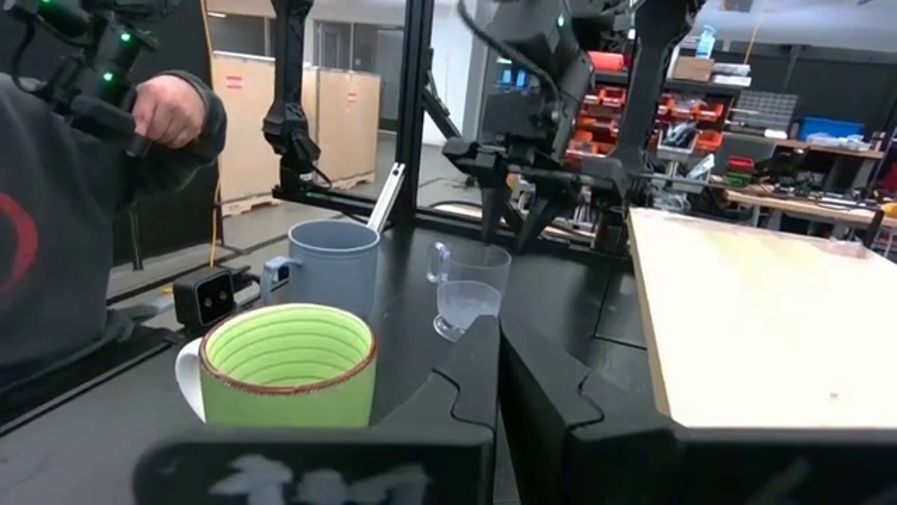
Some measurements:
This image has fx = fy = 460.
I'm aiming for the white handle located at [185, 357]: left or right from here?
Pretty sure it's left.

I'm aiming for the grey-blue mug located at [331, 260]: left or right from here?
Pretty sure it's left.

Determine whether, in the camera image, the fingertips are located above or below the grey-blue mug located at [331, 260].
In the camera image, the fingertips are below the grey-blue mug located at [331, 260].

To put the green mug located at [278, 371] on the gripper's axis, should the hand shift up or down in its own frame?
For pointing at the green mug located at [278, 371], the required vertical shift in the end effector's frame is down.

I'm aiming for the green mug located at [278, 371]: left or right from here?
Pretty sure it's left.

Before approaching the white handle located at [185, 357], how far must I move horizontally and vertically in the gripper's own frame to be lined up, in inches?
The alignment correction needed for the white handle located at [185, 357] in the gripper's frame is 7 in left and 4 in down.

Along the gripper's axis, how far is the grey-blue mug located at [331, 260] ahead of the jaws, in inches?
12 in.

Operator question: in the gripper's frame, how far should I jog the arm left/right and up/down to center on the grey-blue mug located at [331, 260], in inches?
It's 5 in left and 4 in down in the gripper's frame.

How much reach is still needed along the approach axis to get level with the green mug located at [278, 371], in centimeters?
14 cm forward.

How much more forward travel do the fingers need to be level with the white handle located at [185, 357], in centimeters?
13 cm along the approach axis.

